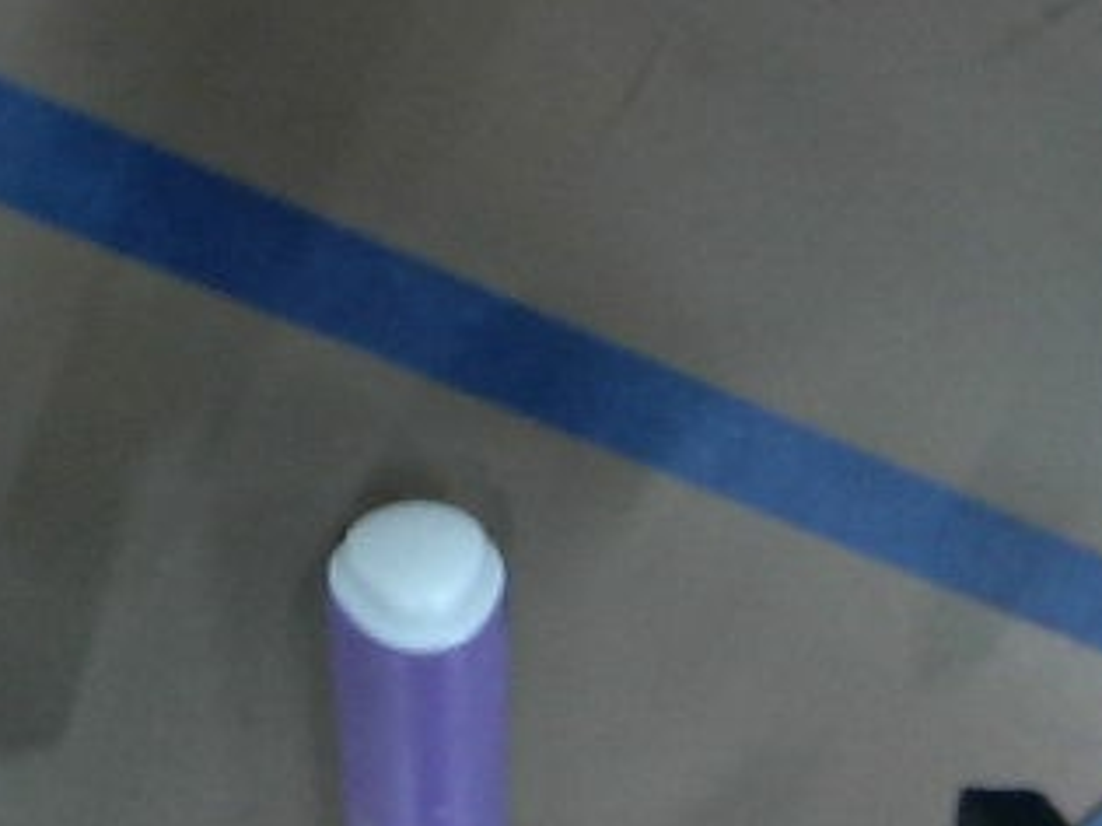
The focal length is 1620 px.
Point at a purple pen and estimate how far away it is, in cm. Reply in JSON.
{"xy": [421, 628], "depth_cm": 13.8}
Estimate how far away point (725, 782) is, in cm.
16.9
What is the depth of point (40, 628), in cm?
14.8
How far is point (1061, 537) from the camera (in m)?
0.158
